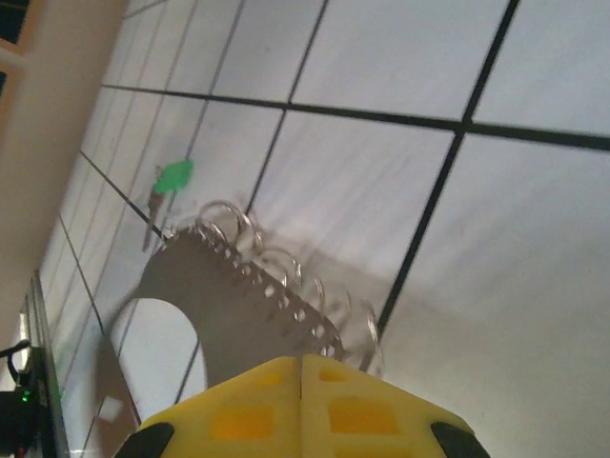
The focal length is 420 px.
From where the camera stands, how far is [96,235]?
421 mm

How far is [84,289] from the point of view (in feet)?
1.327

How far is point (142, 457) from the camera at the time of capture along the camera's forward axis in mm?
56

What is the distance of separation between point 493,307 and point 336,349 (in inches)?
2.13

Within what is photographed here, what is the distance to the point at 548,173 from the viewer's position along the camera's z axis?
10.5 cm

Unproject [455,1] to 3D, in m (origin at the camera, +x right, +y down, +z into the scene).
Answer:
(0.051, -0.077, 0.140)

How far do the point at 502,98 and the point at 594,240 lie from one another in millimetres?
48

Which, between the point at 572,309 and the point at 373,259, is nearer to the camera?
the point at 572,309

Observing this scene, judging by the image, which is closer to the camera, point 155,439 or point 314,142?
point 155,439

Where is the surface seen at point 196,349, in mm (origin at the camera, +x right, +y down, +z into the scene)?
(-57, 63, 216)

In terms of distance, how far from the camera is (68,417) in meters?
0.350

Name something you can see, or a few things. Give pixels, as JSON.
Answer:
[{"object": "keyring", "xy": [174, 177]}]

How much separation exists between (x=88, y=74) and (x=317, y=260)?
2.022 feet

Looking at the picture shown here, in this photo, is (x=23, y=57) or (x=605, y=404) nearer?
(x=605, y=404)

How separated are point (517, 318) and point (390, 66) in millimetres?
100

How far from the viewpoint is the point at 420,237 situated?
0.425 feet

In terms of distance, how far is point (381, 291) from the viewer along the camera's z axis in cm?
13.6

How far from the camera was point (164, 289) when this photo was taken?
25.9cm
